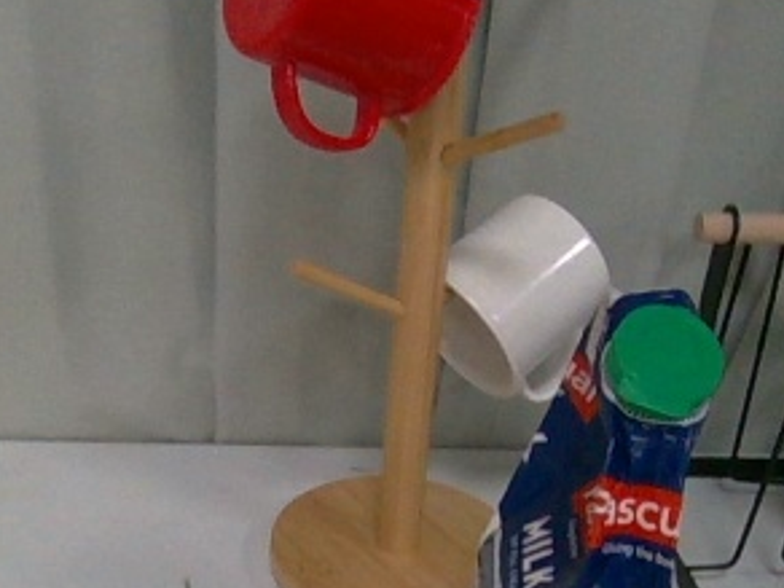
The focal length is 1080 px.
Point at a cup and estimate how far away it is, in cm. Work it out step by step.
Position in the image: (530, 283)
Opposite edges: (471, 382), (563, 208)
Span in the image = √((563 − 471)² + (382 − 208)²) = 197 px
True span ≈ 8.9 cm
Depth = focal length × true span / span in the image = 1080 × 8.9 / 197 = 48.8 cm
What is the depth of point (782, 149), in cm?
53.2
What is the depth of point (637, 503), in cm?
29.4
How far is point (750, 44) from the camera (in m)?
0.501
